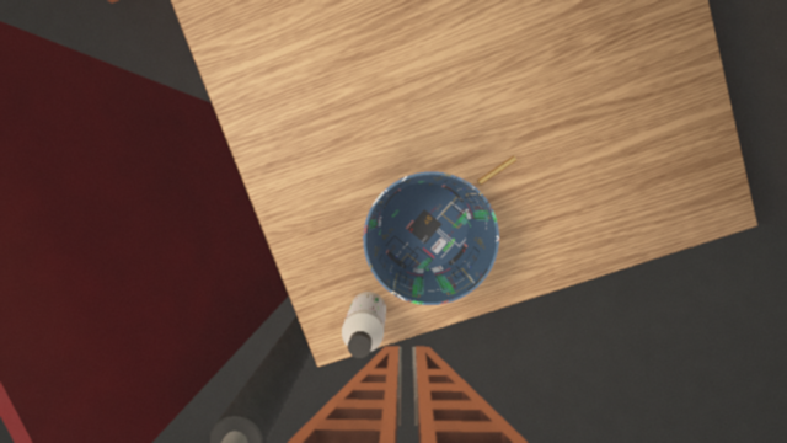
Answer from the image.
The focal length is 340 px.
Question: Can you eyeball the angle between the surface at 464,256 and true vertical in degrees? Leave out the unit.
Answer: 10

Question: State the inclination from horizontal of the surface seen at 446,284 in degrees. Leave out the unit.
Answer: 85

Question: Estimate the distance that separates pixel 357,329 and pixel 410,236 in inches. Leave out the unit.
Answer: 6.3

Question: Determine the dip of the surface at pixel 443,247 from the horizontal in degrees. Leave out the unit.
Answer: 0

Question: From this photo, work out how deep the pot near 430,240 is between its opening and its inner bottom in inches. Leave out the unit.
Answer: 4.4

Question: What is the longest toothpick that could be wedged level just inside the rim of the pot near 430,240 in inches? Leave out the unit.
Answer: 6.2

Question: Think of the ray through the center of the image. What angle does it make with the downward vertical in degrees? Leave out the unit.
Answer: 8

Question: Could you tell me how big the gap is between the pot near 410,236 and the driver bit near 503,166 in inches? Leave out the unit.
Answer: 1.3

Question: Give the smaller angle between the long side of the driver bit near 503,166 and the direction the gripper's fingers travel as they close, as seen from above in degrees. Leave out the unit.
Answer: 34

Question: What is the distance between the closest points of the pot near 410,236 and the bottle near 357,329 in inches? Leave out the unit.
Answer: 2.0

